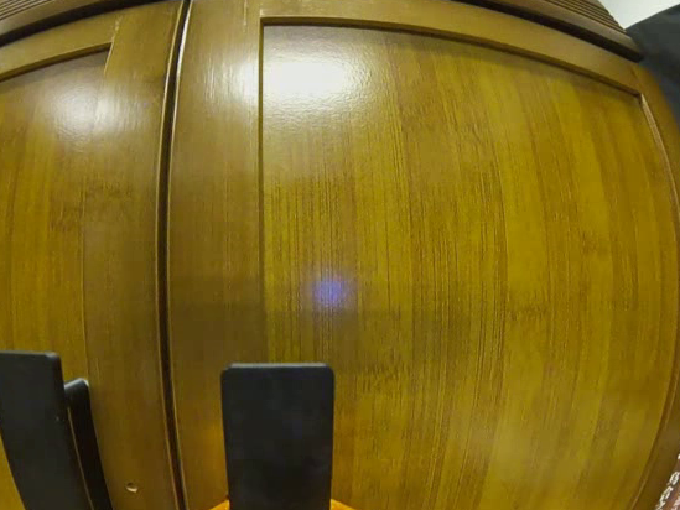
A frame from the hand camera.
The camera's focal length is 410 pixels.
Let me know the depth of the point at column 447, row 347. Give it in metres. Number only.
0.16
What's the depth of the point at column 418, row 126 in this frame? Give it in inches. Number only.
7
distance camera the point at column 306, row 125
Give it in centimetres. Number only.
16
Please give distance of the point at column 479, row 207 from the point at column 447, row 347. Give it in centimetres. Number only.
7
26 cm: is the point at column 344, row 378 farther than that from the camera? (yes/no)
No.
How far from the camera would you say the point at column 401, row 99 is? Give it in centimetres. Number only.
17
